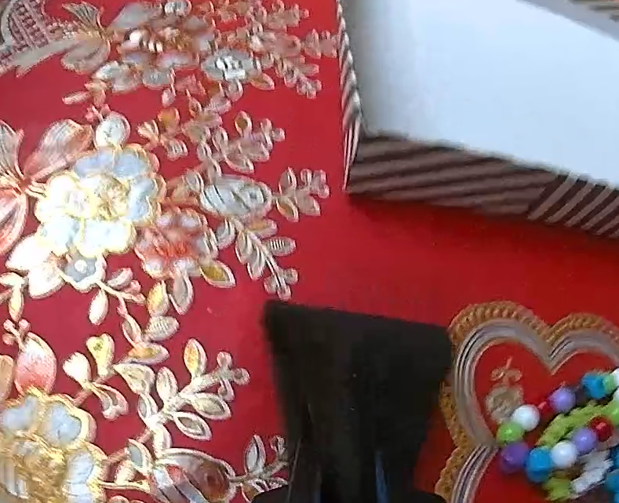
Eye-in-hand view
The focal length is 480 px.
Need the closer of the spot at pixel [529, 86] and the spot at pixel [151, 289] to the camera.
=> spot at pixel [151, 289]
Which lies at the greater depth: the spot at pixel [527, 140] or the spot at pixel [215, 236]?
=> spot at pixel [527, 140]
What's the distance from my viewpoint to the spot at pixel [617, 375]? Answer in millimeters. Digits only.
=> 161
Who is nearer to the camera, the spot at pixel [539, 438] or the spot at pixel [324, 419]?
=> spot at pixel [324, 419]
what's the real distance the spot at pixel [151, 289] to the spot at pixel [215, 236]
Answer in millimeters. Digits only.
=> 30
